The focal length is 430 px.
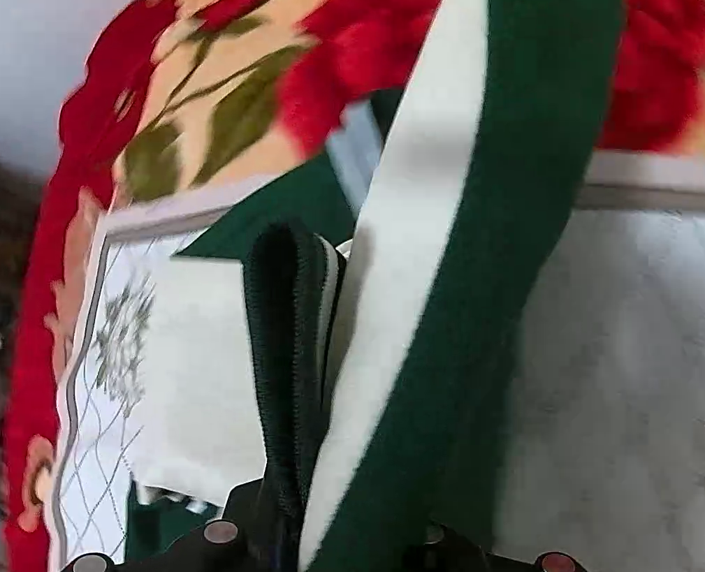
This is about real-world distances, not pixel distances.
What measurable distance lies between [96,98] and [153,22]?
20.0cm

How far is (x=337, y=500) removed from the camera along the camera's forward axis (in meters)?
0.069

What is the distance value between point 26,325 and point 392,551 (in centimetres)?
73.0

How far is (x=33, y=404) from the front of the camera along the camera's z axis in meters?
0.485

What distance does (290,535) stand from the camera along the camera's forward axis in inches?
2.72

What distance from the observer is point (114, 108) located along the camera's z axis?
62.7 cm

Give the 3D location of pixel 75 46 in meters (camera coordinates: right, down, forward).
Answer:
(-0.761, -0.720, 0.898)

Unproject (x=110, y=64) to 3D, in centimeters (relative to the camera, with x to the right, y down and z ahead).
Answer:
(-49.3, -48.9, 71.9)

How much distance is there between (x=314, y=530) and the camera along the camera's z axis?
0.068 metres

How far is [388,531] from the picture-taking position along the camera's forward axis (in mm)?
69

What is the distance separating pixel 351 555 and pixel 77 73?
56.36 inches

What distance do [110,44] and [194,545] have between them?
106.0 cm

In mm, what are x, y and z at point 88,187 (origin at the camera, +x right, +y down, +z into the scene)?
(-410, -168, 575)

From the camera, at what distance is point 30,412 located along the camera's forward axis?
48.4cm

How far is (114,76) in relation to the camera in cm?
69.0

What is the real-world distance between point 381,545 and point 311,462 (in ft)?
0.067

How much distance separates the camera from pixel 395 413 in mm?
72
